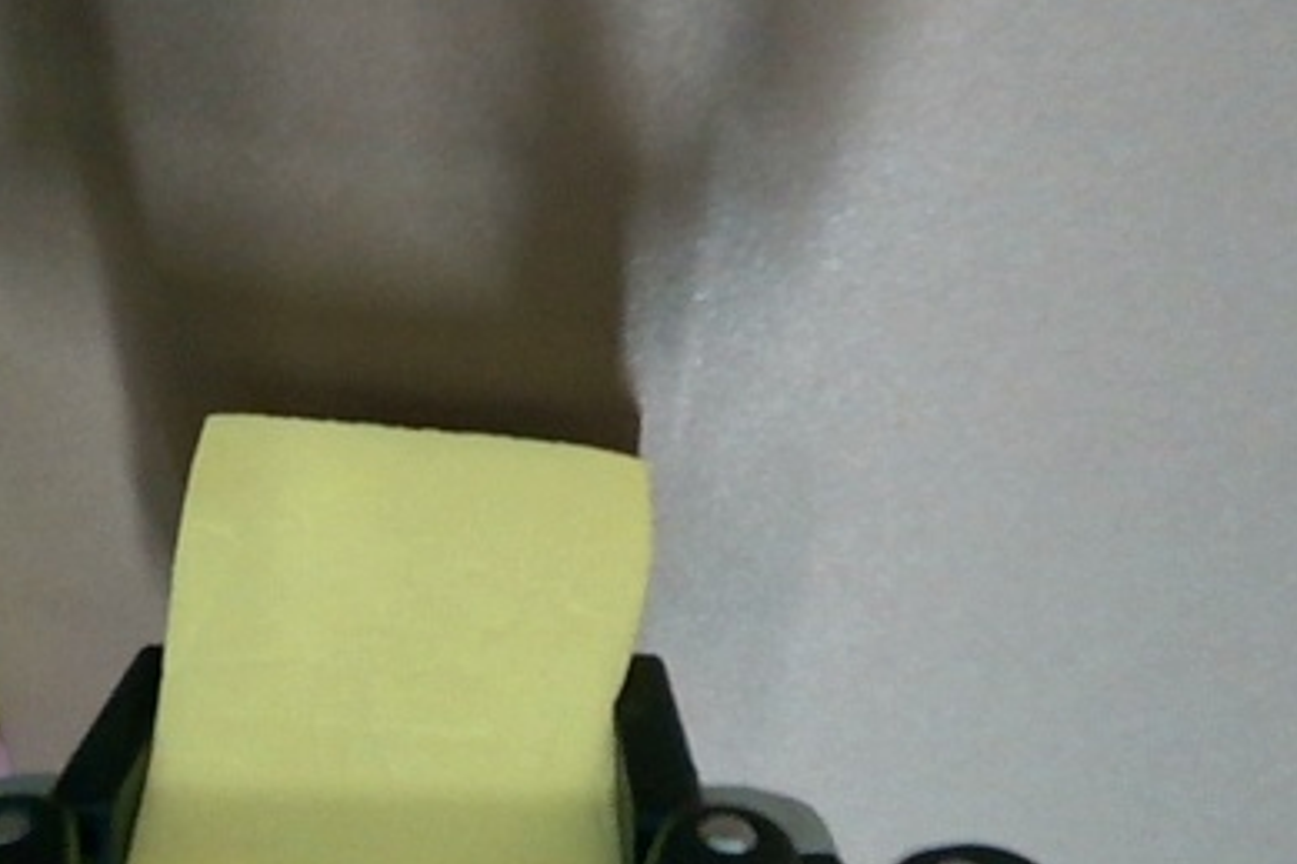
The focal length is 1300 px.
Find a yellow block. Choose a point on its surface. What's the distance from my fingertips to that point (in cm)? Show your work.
Where the fingertips would meet: at (399, 760), depth ≈ 16.4 cm
Yellow block: at (408, 605), depth ≈ 14.3 cm
Forward = object depth - fingertip depth = 14.3 - 16.4 = -2.1 cm
Right of the fingertips ≈ 0.2 cm
Down from the fingertips ≈ -2.5 cm
Straight-line distance = √(forward² + right² + down²) = √((-2.1)² + 0.2² + (-2.5)²) = 3.3 cm
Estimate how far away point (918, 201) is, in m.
0.149
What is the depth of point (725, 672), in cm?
19.7
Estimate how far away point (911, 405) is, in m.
0.166
